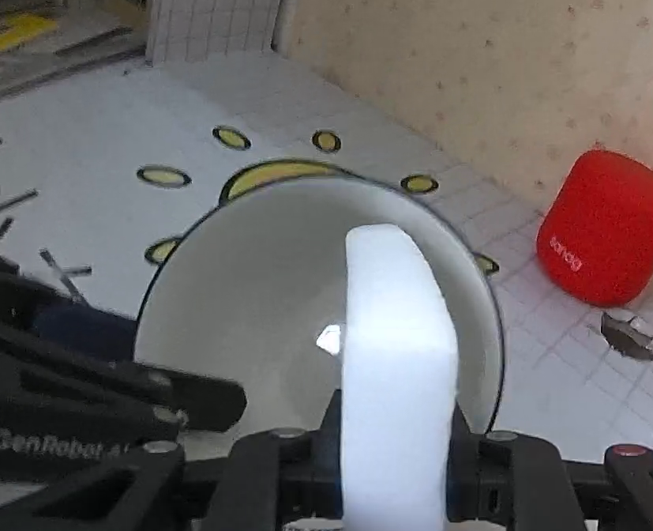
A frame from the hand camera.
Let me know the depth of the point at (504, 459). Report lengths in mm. 92 millimeters.
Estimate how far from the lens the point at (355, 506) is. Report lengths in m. 0.092 meters.
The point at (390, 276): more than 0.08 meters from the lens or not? Yes.
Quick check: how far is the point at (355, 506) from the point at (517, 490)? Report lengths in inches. 1.1 inches.
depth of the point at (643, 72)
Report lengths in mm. 327 millimeters.
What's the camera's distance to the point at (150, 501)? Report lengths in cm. 7.2 centimeters.
